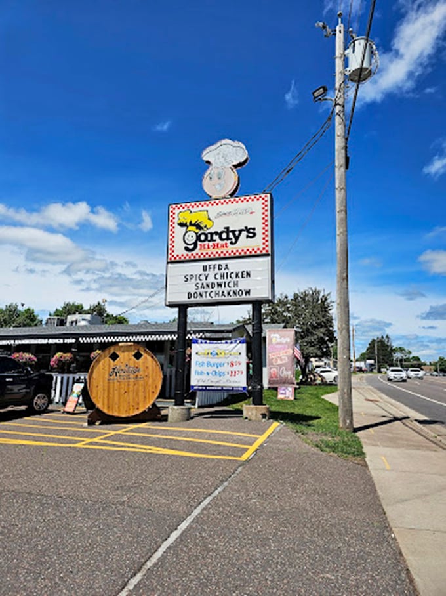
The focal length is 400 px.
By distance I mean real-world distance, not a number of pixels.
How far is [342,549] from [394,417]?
11748 millimetres

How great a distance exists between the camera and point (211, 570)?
3.19 m

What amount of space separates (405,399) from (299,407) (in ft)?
33.9

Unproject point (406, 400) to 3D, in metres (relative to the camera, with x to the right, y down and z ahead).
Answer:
(10.16, 5.65, 22.11)

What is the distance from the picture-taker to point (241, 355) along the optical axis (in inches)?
426

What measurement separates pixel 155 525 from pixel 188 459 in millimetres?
2516

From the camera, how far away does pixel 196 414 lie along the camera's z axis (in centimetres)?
1166

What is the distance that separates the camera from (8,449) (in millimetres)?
6938

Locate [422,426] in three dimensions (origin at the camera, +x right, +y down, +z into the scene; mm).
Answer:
(6211, 4001, 12453)

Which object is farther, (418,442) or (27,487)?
(418,442)

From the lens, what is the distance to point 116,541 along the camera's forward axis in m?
3.61

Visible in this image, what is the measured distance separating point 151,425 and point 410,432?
23.2 ft

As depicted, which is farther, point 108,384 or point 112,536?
point 108,384

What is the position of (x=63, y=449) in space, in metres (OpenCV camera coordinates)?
(-2.82, 2.68, 7.07)

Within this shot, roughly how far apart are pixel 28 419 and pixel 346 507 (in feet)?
29.4

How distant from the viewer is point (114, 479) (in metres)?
5.36

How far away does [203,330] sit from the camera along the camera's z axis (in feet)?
53.5

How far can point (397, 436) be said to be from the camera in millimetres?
10422

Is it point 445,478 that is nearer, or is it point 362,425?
point 445,478

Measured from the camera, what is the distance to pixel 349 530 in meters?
4.11

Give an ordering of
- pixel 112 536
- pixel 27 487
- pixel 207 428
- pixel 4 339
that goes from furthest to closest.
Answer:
pixel 4 339 > pixel 207 428 > pixel 27 487 > pixel 112 536

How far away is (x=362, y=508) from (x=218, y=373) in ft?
20.8

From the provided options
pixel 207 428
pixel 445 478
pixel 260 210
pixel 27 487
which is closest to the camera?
pixel 27 487
